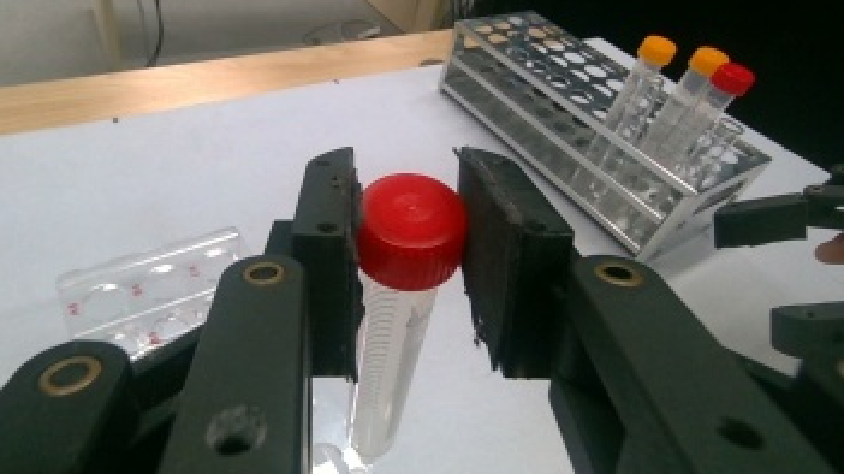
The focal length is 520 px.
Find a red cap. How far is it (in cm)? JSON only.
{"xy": [412, 237], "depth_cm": 9.3}
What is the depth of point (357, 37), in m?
2.051
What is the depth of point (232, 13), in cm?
206.9
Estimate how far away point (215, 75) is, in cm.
50.9
